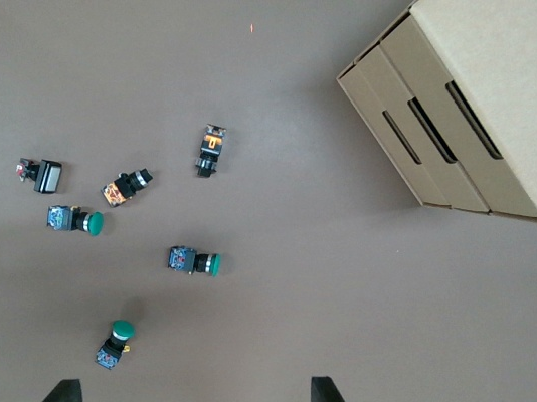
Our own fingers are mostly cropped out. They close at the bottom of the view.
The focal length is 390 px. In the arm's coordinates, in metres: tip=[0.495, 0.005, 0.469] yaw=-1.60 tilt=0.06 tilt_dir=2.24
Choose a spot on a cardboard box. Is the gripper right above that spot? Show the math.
Cardboard box: pixel (462, 101)
Going straight down, the gripper lands at: (225, 235)
Error right in the picture ≈ 0.227 m
Error up in the picture ≈ 0.157 m
Picture right, in the arm's axes = (cos(yaw), sin(yaw)) = (cos(-1.60), sin(-1.60)) = (-0.029, -1.000)
Picture up, in the arm's axes = (-sin(yaw), cos(yaw)) = (1.000, -0.029)
Move = error right × picture right + error up × picture up = 0.227 × (-0.029, -1.000) + 0.157 × (1.000, -0.029) = (0.150, -0.232) m
Target = tip + move = (0.495, 0.005) + (0.150, -0.232) = (0.645, -0.227) m
Length of the move = √(0.150² + (-0.232)²) = 0.276 m
Lined up (within 0.02 m)? 0.276 ≥ 0.02, so no
